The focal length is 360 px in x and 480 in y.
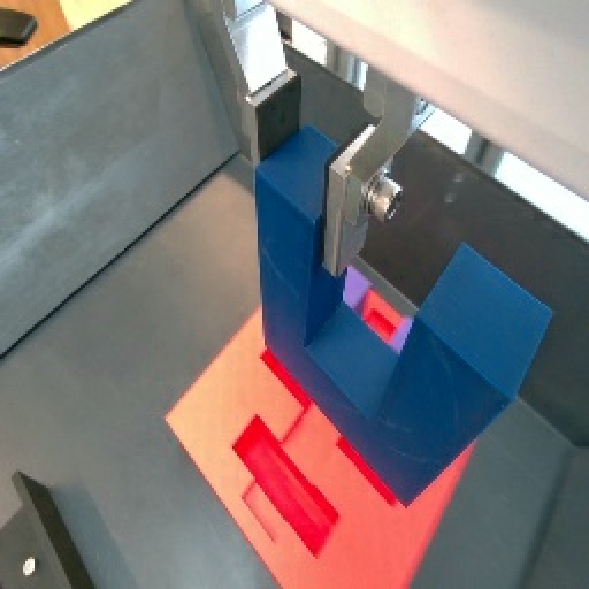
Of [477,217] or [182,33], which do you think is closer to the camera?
[477,217]

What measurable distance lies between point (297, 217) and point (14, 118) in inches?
18.84

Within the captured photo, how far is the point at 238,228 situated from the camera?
521mm

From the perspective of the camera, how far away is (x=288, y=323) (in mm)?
178

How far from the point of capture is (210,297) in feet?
1.544

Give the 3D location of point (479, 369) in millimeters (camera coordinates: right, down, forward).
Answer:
(56, 16, 104)

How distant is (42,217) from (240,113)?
29.2cm

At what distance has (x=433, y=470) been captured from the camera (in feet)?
0.487

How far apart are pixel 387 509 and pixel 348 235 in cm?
24.7

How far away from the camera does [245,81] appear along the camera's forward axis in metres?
0.129

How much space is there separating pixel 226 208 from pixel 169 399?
23.1 centimetres

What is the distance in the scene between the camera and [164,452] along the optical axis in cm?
38.6

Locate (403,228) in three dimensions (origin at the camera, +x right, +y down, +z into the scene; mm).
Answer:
(142, -60, 439)

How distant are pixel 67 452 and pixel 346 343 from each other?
13.98 inches

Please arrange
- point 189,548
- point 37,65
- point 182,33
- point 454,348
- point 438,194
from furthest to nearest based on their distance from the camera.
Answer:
point 182,33, point 37,65, point 438,194, point 189,548, point 454,348

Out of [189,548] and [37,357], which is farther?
[37,357]

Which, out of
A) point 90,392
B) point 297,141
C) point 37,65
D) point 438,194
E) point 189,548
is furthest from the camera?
point 37,65

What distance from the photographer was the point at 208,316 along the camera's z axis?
0.458 metres

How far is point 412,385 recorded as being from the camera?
13.0 cm

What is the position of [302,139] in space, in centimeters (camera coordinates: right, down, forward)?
(0.6, -4.8, 14.9)

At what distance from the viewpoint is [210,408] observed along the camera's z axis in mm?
351

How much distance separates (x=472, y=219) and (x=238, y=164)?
36.0 cm
